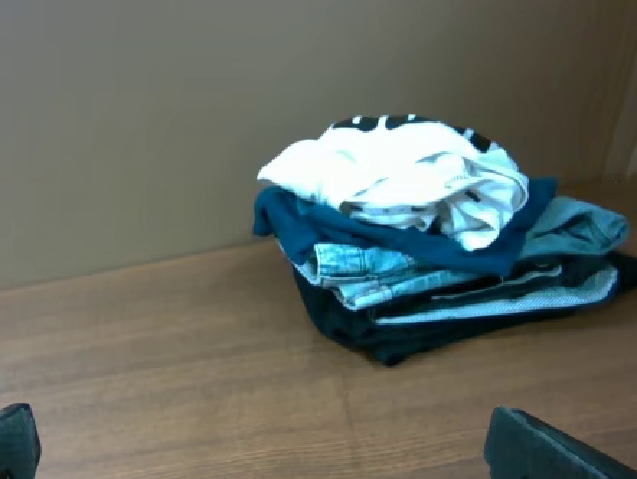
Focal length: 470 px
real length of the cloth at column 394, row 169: 0.208 m
